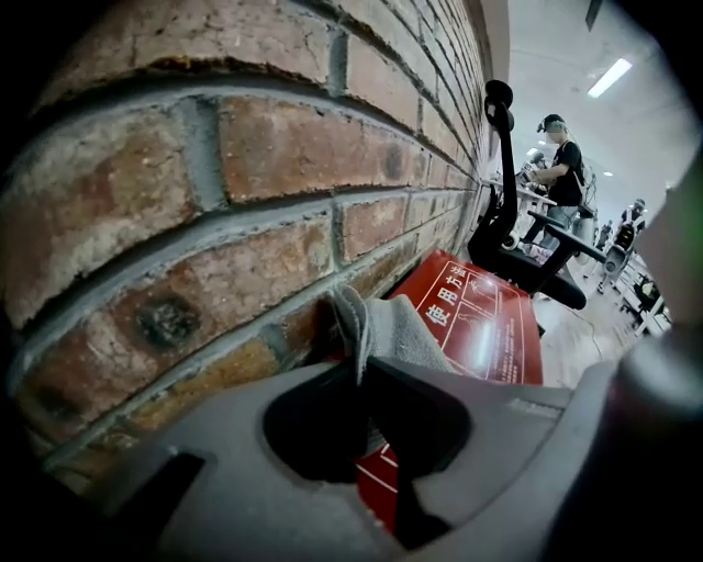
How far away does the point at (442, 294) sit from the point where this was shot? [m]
0.183 m

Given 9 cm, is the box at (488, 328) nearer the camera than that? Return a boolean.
False

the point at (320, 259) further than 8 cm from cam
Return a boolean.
True

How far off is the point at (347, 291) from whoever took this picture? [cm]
11.8 cm

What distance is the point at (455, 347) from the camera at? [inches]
5.0 in

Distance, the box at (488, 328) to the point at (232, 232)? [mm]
225 mm

